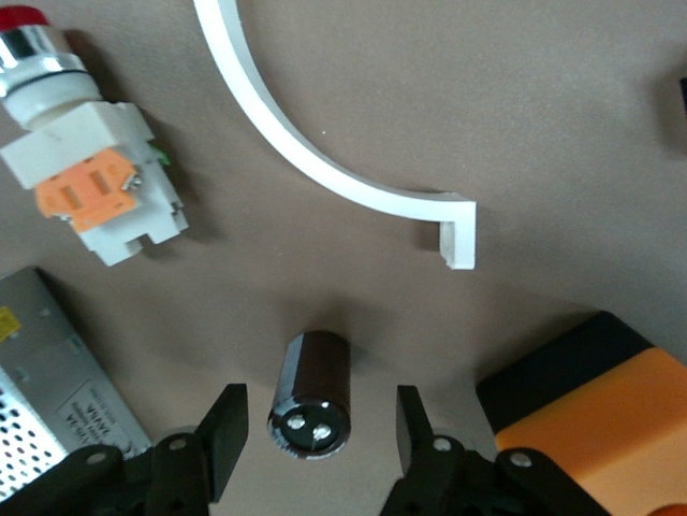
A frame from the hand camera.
> Quick one: depth of the orange box at pixel (600, 420)?
A. 6 inches
B. 10 inches
A. 6 inches
> Give me the range from the camera to the capacitor at pixel (311, 396).
A. 2 inches
B. 3 inches
C. 6 inches
C. 6 inches
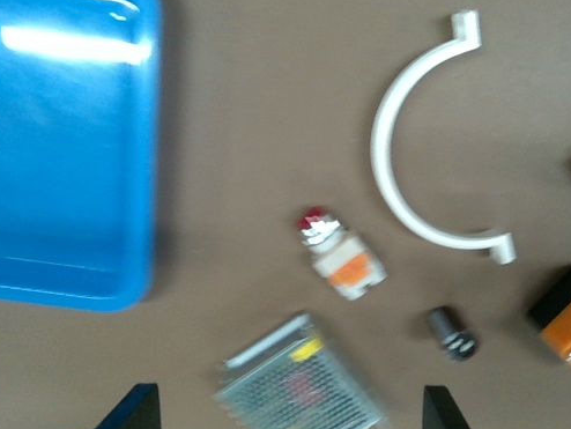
> Quick one: depth of the capacitor at pixel (451, 332)?
A. 9 inches
B. 14 inches
B. 14 inches
> Give me the range from the camera to pixel (185, 118).
A. 35 inches
B. 22 inches
C. 55 inches
D. 14 inches
D. 14 inches
